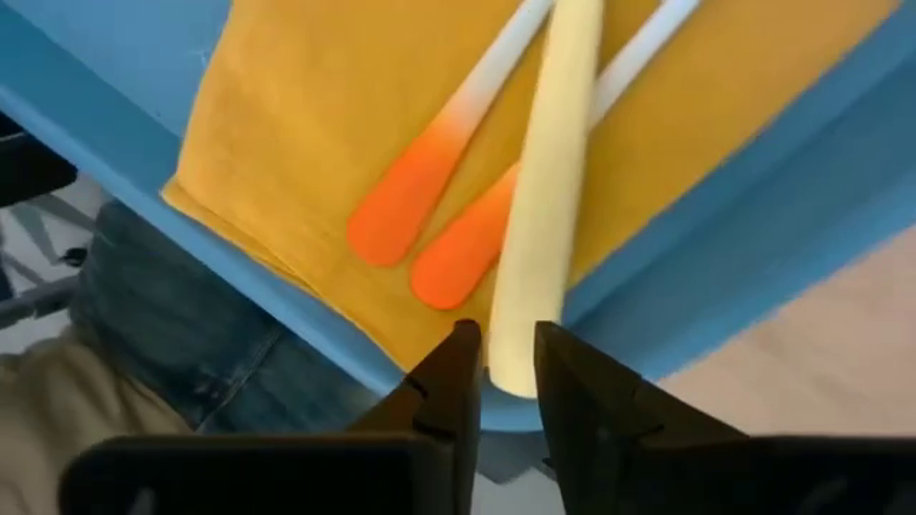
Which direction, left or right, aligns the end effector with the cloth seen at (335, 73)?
Left.
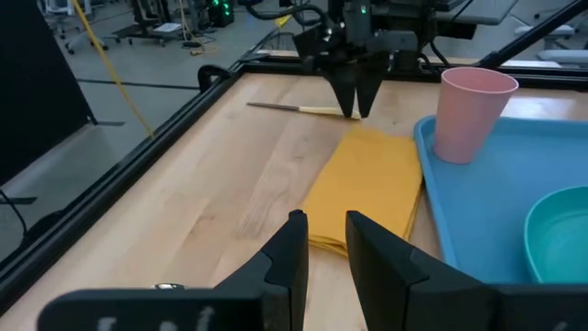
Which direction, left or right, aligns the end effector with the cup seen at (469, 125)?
Right.
